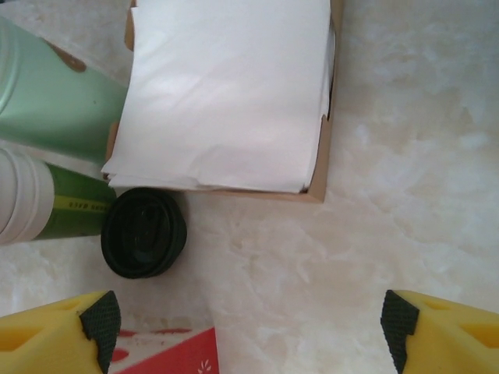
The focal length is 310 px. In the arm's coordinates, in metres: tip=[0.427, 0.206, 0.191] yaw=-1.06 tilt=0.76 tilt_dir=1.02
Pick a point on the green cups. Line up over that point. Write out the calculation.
Green cups: at (66, 206)
Spot straight below the gripper: (341, 271)
Error right in the picture ≈ -0.230 m
Error up in the picture ≈ 0.058 m
Picture right, in the arm's axes = (cos(yaw), sin(yaw)) = (cos(-1.06), sin(-1.06)) = (0.489, -0.872)
Picture up, in the arm's axes = (-sin(yaw), cos(yaw)) = (0.872, 0.489)
Move = error right · picture right + error up · picture up = -0.230 · (0.489, -0.872) + 0.058 · (0.872, 0.489) = (-0.062, 0.229) m
Target = tip + move = (0.427, 0.206) + (-0.062, 0.229) = (0.365, 0.435) m
Distance to move = √((-0.062)² + 0.229²) = 0.237 m
Lined up already (within 0.02 m)? 0.237 ≥ 0.02, so no
